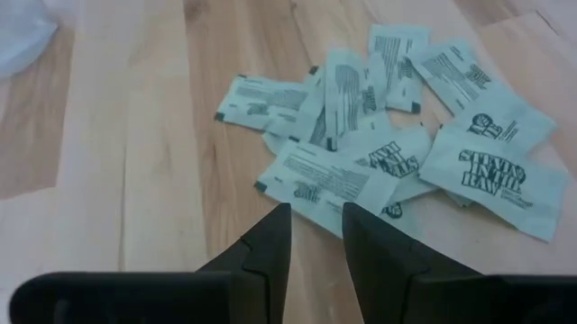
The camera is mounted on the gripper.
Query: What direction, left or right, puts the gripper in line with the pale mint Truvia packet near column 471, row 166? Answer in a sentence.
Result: Aligning the TCP with the pale mint Truvia packet near column 471, row 166 requires a shift to the right.
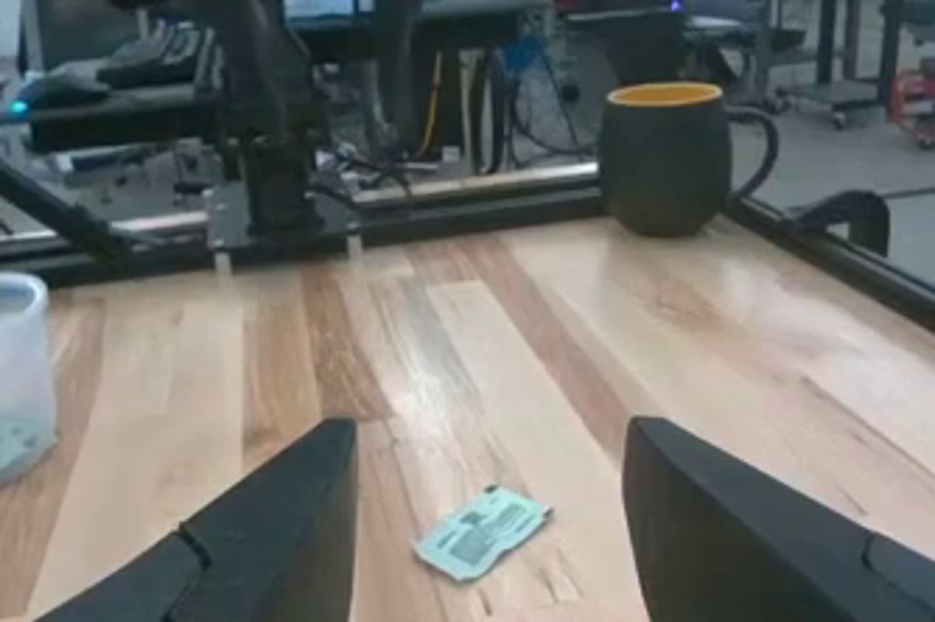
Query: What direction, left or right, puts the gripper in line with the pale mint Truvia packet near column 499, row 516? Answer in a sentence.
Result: Aligning the TCP with the pale mint Truvia packet near column 499, row 516 requires a shift to the right.
